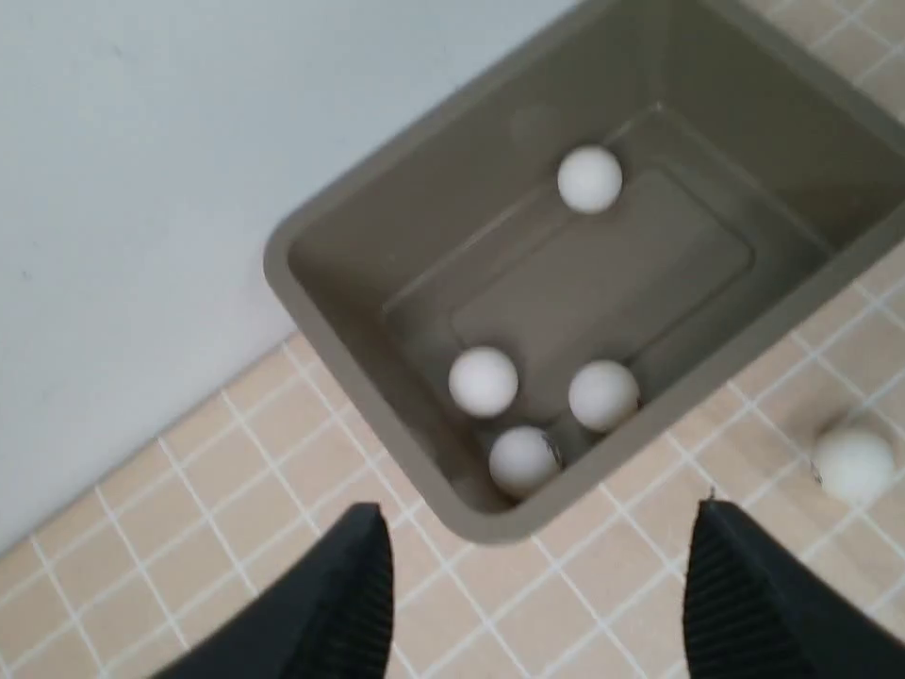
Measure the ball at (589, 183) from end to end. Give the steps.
Actual size ≈ 4.1 cm
Endpoints: (589, 145), (589, 213)
Size in the image = 213 - 145 = 68 px
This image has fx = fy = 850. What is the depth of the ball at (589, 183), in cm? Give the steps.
Distance from the camera = focal length × actual size / size in the image = 850 × 4.1 / 68 = 51.2 cm
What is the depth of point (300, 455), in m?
0.517
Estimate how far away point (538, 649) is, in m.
0.452
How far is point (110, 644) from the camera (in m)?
0.491
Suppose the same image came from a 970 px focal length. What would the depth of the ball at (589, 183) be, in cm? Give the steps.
Distance from the camera = focal length × actual size / size in the image = 970 × 4.1 / 68 = 58.5 cm
